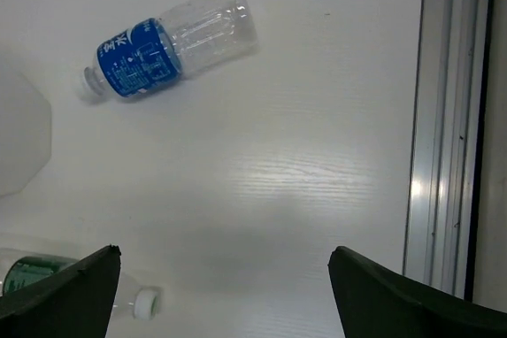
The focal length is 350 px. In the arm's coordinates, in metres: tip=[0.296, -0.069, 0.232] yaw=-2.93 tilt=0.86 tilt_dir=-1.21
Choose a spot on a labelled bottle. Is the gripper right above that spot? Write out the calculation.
Labelled bottle: pixel (207, 31)
Spot straight below the gripper: (263, 221)
Offset right in the image ≈ -0.063 m
Offset up in the image ≈ 0.218 m
Image right, in the arm's axes = (cos(yaw), sin(yaw)) = (cos(-2.93), sin(-2.93)) = (-0.978, -0.210)
Image up, in the arm's axes = (-sin(yaw), cos(yaw)) = (0.210, -0.978)
Move = offset right × image right + offset up × image up = -0.063 × (-0.978, -0.210) + 0.218 × (0.210, -0.978) = (0.107, -0.200) m
Target = tip + move = (0.296, -0.069) + (0.107, -0.200) = (0.403, -0.269) m
Length of the move = √(0.107² + (-0.200)²) = 0.227 m
Lined up (within 0.02 m)? 0.227 ≥ 0.02, so no
